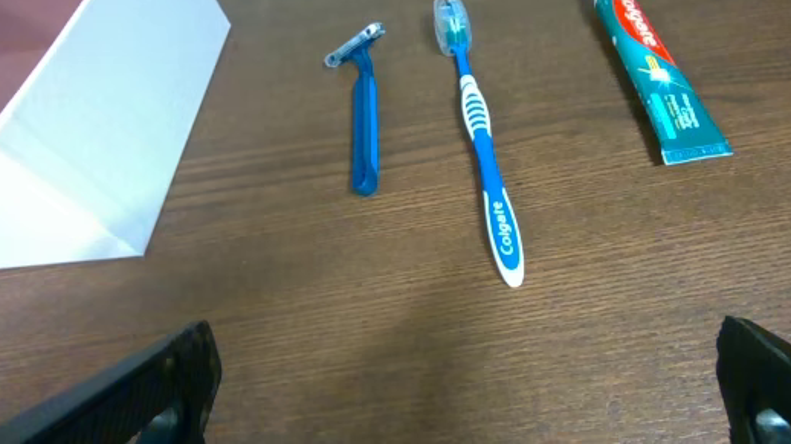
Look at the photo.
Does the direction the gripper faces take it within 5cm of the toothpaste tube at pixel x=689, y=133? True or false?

False.

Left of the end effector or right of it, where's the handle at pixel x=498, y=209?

Right.

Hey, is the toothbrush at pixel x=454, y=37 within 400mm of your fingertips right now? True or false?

True.

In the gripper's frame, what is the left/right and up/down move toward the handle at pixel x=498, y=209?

20mm right, 44mm down.

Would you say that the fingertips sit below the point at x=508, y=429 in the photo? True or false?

False.

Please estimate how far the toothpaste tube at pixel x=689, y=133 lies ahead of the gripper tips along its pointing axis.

158mm.

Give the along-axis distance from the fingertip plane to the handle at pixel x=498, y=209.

134mm.

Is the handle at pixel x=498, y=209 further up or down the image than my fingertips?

Up.

